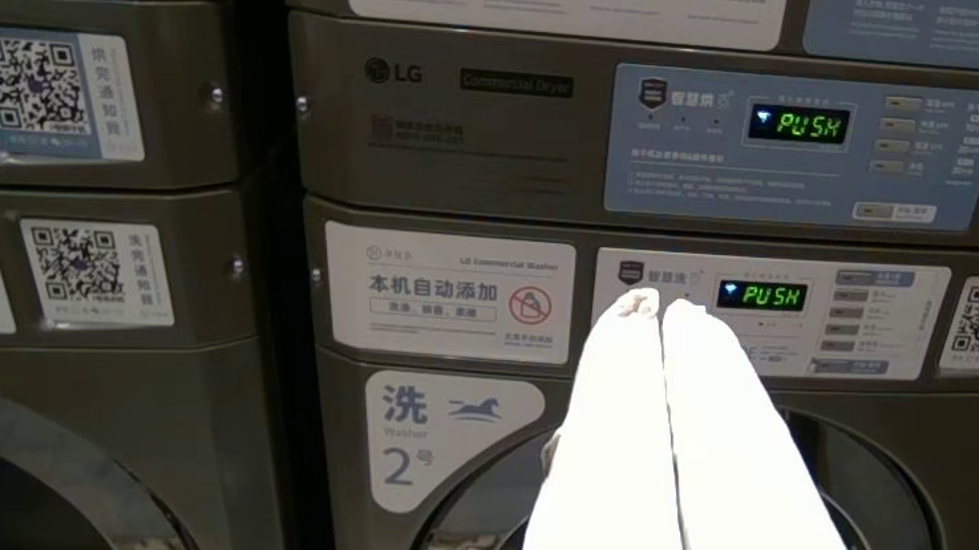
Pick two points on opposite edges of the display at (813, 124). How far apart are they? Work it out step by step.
Physical span ~ 6.8 cm
Opposite edges: (751, 121), (848, 127)
Span in pixels = sqrt((848 - 751)**2 + (127 - 121)**2) = 97 px
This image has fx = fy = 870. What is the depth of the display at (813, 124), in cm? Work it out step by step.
Depth = focal length * physical span / span in pixels = 870 * 6.8 / 97 = 61.0 cm
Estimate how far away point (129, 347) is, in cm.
68.7
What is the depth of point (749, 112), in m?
0.586
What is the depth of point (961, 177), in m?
0.620
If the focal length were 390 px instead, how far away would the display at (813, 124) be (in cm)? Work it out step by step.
Depth = focal length * physical span / span in pixels = 390 * 6.8 / 97 = 27.3 cm
